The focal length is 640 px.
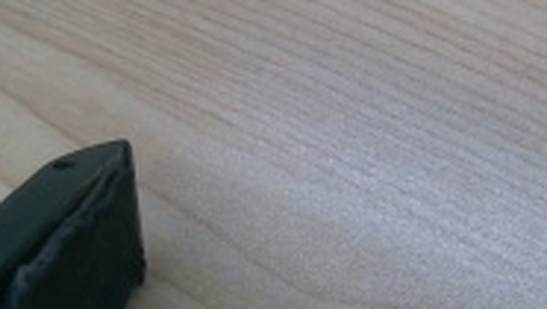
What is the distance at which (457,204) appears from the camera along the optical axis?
10.2 cm

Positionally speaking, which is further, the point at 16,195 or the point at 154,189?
the point at 154,189

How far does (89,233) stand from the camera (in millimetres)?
74

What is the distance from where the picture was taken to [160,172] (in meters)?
0.110

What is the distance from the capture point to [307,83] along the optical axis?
0.377ft

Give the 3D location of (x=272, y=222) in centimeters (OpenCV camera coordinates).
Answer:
(0.0, 1.1, 10.4)

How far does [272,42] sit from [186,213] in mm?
36

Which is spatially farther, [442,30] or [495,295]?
[442,30]

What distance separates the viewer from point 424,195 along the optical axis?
0.339 ft

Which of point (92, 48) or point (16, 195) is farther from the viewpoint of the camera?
point (92, 48)

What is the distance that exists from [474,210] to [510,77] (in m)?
0.027

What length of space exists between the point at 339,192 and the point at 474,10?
0.046m

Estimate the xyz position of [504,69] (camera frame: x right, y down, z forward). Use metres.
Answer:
(0.042, -0.016, 0.112)

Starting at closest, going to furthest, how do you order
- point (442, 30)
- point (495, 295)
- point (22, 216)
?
point (22, 216)
point (495, 295)
point (442, 30)

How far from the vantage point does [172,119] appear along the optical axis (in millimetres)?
114

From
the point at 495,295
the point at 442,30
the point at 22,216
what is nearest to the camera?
the point at 22,216

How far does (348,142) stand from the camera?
109mm

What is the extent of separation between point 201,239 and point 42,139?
0.034 m

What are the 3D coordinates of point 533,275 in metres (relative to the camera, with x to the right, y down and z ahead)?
(0.040, 0.019, 0.096)

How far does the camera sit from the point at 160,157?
11.1cm

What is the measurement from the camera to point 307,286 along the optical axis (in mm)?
99

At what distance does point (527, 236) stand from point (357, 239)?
1.07 inches
